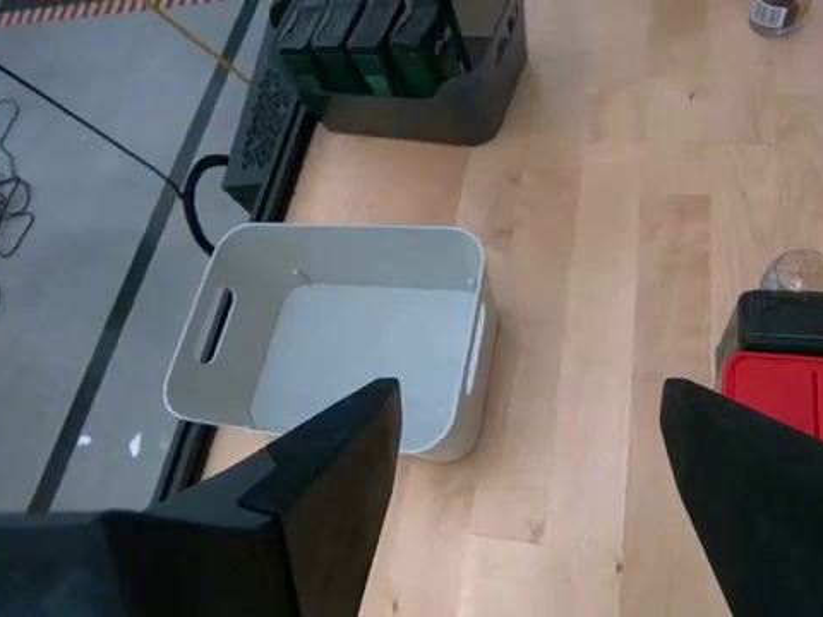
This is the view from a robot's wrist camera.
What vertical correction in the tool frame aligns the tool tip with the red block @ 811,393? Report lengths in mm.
down 67mm
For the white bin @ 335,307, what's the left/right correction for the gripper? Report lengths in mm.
left 123mm
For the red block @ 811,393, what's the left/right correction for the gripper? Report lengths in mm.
right 143mm
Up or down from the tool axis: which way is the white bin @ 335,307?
down
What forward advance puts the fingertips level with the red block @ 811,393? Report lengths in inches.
5.2in
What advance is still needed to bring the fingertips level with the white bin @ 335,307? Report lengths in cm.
30.9cm
